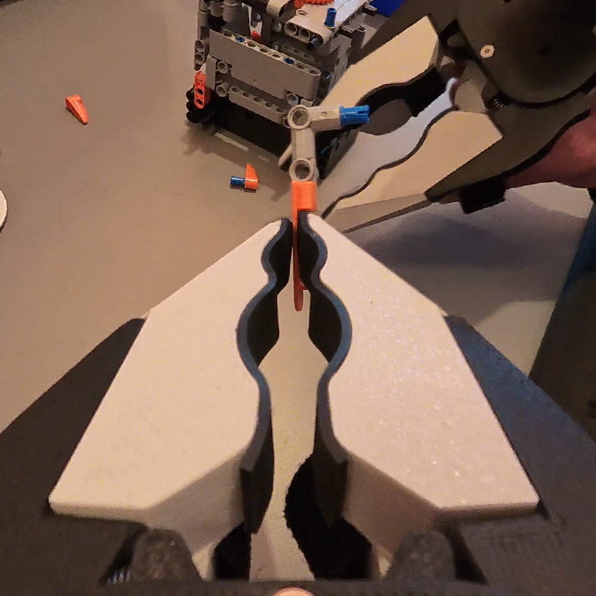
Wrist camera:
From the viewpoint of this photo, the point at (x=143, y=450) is 7 cm away.
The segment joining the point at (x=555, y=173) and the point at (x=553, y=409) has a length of 22 cm.
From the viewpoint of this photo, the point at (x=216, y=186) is 31 cm away.
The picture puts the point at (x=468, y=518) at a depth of 6 cm.
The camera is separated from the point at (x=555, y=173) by 25 cm.
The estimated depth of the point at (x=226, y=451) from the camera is 7 cm.
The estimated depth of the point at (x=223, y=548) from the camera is 21 cm.
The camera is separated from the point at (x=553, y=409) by 8 cm.
